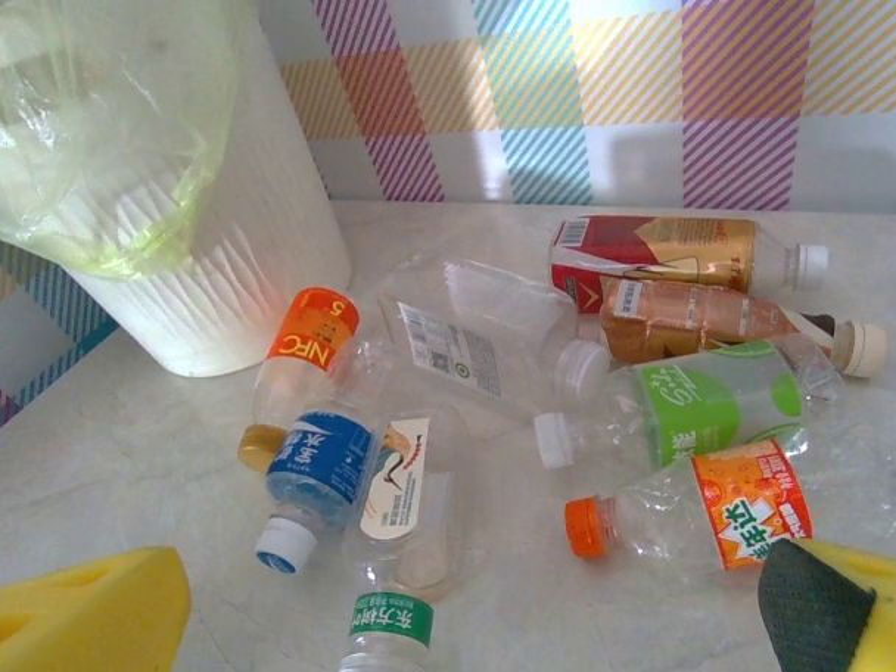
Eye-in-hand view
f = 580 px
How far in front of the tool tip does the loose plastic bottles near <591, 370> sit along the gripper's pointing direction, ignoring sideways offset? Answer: 0.24 meters
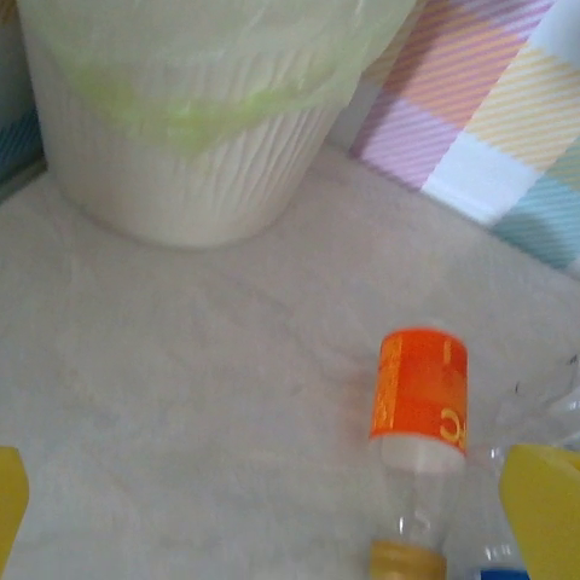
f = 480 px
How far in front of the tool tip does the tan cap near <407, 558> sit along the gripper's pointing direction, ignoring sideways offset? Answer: 0.09 meters
